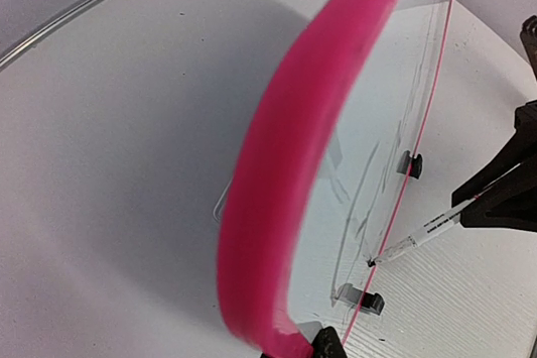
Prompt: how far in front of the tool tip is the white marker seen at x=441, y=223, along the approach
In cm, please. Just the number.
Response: 10.6

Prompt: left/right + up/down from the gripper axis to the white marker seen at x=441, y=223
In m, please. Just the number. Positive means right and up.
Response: (0.085, -0.034)

